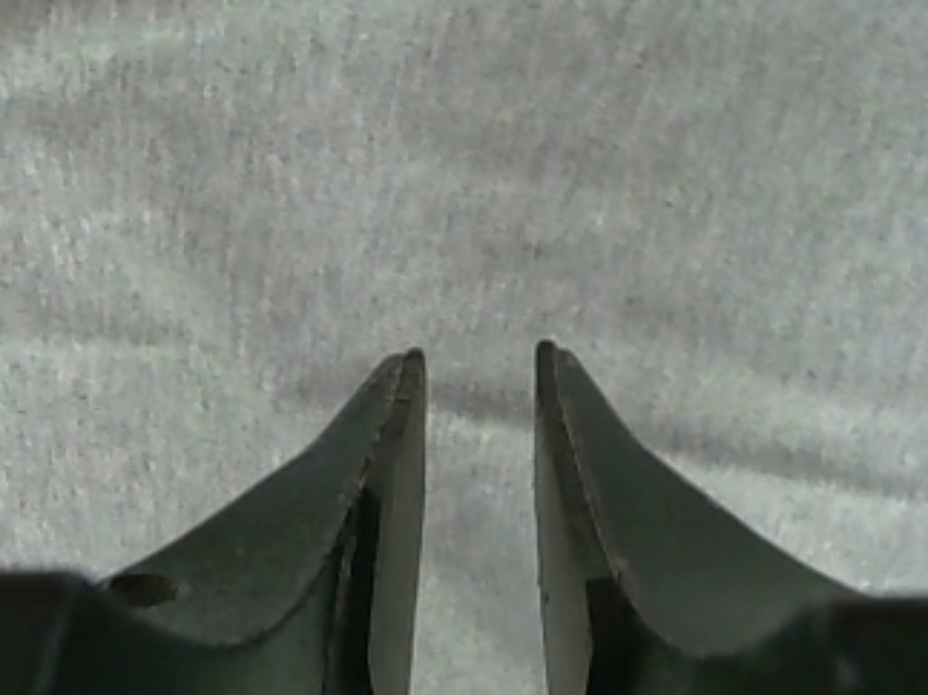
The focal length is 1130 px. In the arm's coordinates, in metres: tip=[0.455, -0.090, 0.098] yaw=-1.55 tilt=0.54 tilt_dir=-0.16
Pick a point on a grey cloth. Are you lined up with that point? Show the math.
Grey cloth: at (79, 56)
Where the gripper would land: (437, 184)
Error right in the picture ≈ -0.066 m
Error up in the picture ≈ 0.028 m
Picture right, in the arm's axes = (cos(yaw), sin(yaw)) = (cos(-1.55), sin(-1.55)) = (0.021, -1.000)
Picture up, in the arm's axes = (-sin(yaw), cos(yaw)) = (1.000, 0.021)
Move = error right × picture right + error up × picture up = -0.066 × (0.021, -1.000) + 0.028 × (1.000, 0.021) = (0.027, 0.067) m
Target = tip + move = (0.455, -0.090) + (0.027, 0.067) = (0.482, -0.023) m
Distance to move = √(0.027² + 0.067²) = 0.072 m
Lined up (within 0.02 m)? 0.072 ≥ 0.02, so no
